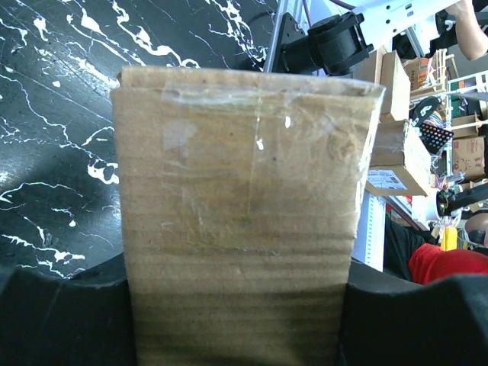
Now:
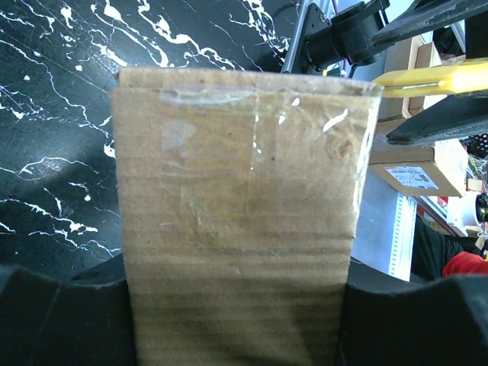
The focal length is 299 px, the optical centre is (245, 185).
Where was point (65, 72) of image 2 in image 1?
[41, 89]
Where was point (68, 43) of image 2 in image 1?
[43, 57]
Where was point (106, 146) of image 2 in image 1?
[90, 167]
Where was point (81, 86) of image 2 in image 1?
[60, 103]
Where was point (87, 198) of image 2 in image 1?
[72, 224]
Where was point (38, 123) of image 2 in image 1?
[14, 146]
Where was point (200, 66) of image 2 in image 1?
hidden
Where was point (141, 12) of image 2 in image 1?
[120, 23]
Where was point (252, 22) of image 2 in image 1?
[231, 32]
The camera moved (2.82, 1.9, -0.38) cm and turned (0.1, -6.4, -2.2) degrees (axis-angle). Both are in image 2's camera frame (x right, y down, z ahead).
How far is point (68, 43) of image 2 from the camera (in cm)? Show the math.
Same point in image 1: (43, 57)
Lens distortion: small
Corrected for the turn = (43, 57) rotated by (-0.1, 6.4, 2.2) degrees = (93, 59)
Parallax in x = 93 - 68 = 25 px
Pixels from centre = 93 - 245 = -152 px
Depth = (focal length * move right - pixels from centre * move ahead) / parallax = (299 * 2.82 - (-152) * (-0.38)) / 25 = (843.18 - 57.76) / 25 = 785.42 / 25 = 31.4 cm
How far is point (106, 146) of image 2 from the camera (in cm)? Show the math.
Same point in image 1: (90, 167)
Lens distortion: small
Corrected for the turn = (90, 167) rotated by (-0.1, 6.4, 2.2) degrees = (131, 163)
Parallax in x = 131 - 106 = 25 px
Pixels from centre = 131 - 245 = -114 px
Depth = (focal length * move right - pixels from centre * move ahead) / parallax = (299 * 2.82 - (-114) * (-0.38)) / 25 = (843.18 - 43.32) / 25 = 799.86 / 25 = 32.0 cm
